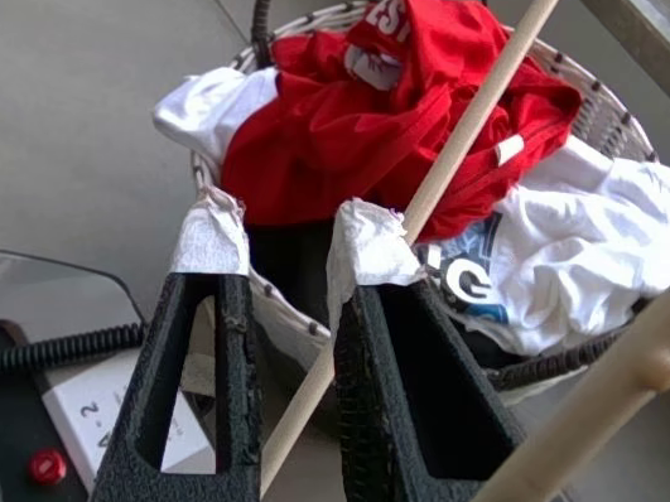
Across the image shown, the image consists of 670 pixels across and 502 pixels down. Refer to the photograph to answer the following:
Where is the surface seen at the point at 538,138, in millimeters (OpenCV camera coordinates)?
(148, -84, 641)

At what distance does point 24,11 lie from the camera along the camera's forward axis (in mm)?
1087

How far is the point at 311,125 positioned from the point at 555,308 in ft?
0.709

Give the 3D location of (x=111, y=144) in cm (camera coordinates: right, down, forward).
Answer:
(-28.3, -13.5, 101.6)

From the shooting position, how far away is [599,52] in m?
0.913

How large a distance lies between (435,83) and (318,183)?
118 millimetres

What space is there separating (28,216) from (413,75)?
578 millimetres

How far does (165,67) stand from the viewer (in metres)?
1.075

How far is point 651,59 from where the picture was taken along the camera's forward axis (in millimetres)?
858

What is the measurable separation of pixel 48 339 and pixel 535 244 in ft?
1.268

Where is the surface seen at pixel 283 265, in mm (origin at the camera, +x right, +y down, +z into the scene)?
(-42, 11, 645)

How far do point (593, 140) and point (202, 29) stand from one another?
57.7 centimetres

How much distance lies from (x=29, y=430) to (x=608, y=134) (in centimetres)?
53.1

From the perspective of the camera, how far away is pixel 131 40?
1.087 meters

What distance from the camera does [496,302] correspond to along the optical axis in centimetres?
61.4

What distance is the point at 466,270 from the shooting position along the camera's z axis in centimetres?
63.2

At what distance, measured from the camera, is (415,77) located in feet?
1.885

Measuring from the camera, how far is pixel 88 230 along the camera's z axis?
0.964 metres
